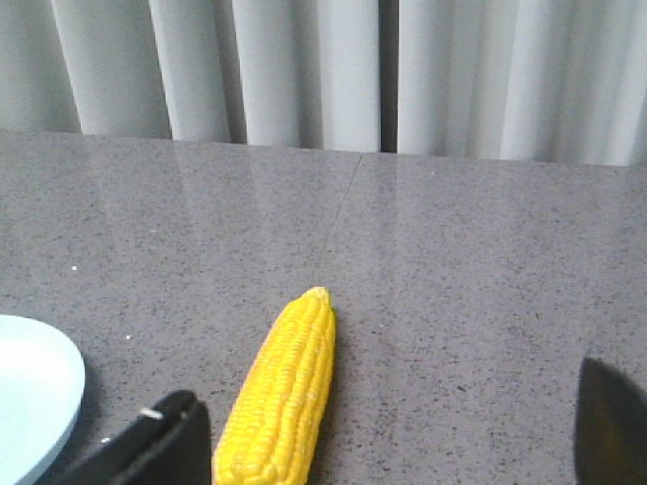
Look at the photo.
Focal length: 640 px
Toward which side of the image, left or right, must the plate seen at (28, 368) move to be horizontally centred? Right.
In this wrist-camera shot, is the plate seen at (28, 368) to the right or the left of the corn? Left.
The direction from the plate seen at (28, 368) to the corn in the image: down or up? Down.
Does forward motion of 400 millimetres put the gripper's fingertips on the far side of the point level with the plate seen at (28, 368)? Yes.
